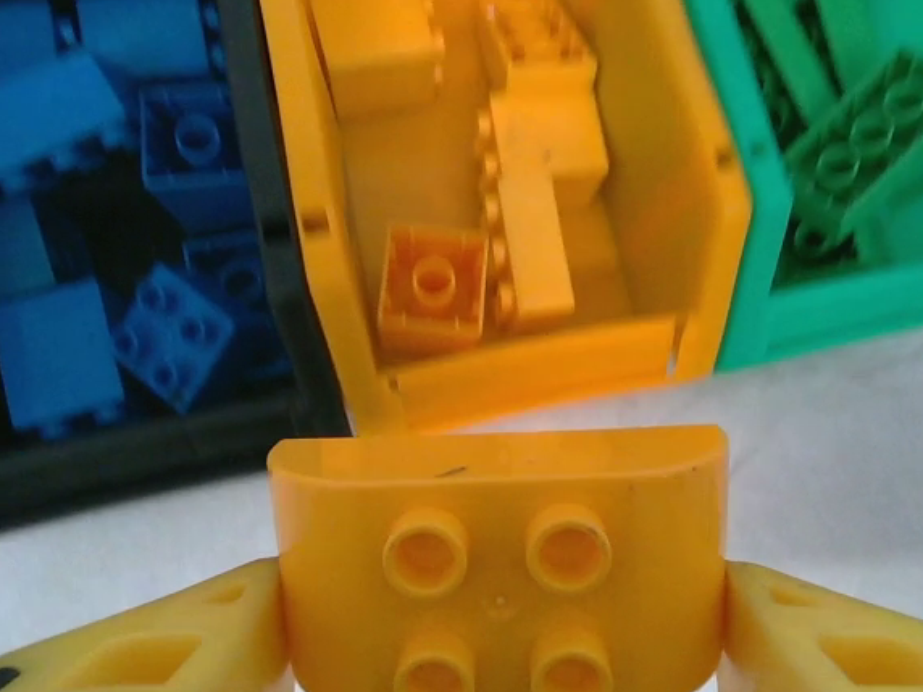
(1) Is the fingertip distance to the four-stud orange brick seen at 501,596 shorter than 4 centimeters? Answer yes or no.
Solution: yes
